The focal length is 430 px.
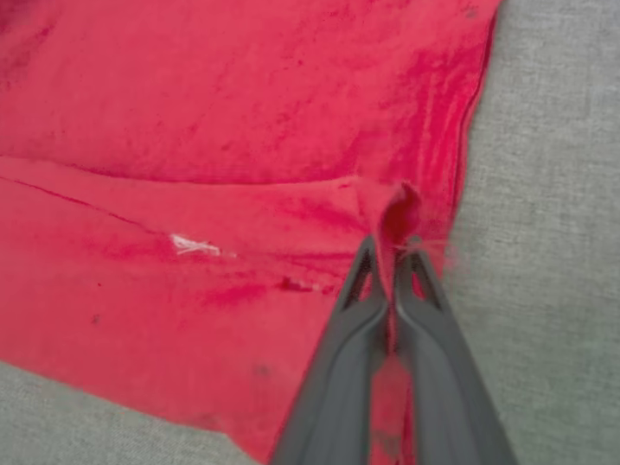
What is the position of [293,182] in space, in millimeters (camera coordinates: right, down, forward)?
(-6, -19, 164)

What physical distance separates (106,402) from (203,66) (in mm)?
143

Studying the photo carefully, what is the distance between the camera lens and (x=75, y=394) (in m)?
0.184

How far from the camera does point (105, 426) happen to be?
176 millimetres

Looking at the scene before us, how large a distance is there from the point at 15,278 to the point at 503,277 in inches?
7.95

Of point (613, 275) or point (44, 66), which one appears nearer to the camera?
point (613, 275)

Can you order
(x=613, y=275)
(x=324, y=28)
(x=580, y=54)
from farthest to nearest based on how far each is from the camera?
(x=324, y=28) > (x=580, y=54) > (x=613, y=275)

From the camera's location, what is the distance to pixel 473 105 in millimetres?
145

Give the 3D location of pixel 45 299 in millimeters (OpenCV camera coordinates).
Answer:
(-109, 28, 196)

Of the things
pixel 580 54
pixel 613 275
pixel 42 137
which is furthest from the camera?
pixel 42 137

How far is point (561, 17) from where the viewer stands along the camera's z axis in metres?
0.147

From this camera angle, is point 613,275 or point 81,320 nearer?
point 613,275

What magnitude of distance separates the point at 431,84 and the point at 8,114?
0.208 meters

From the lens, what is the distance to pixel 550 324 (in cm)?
12.3

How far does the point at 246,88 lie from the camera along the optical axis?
0.607 ft

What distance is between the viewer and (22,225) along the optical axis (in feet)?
0.669

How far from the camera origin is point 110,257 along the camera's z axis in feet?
0.607

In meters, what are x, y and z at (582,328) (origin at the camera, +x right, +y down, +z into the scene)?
(0.084, 0.030, 0.119)

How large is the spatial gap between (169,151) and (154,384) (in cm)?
9.3

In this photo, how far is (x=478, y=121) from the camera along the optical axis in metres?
0.146

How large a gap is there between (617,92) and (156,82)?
0.191 m

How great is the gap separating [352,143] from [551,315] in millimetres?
92

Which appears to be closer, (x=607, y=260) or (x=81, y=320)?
(x=607, y=260)
